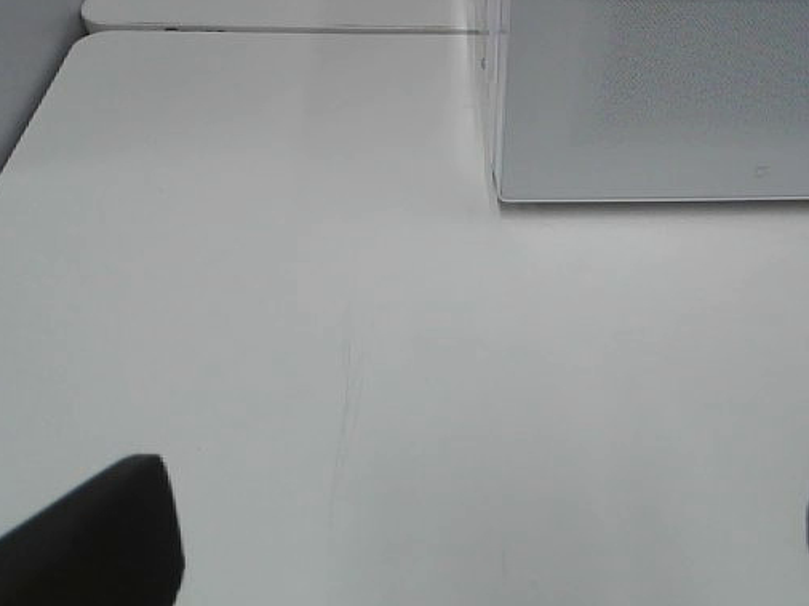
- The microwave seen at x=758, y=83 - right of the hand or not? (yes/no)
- Yes.
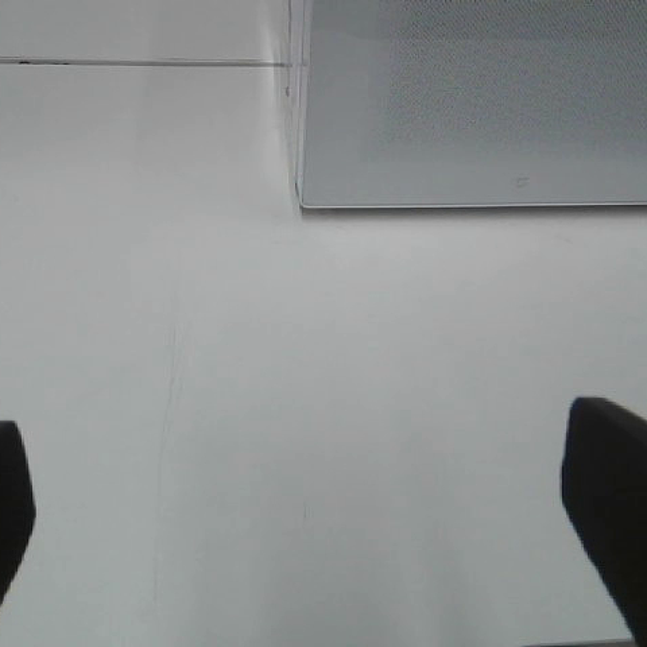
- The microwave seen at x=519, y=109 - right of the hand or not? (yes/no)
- Yes.
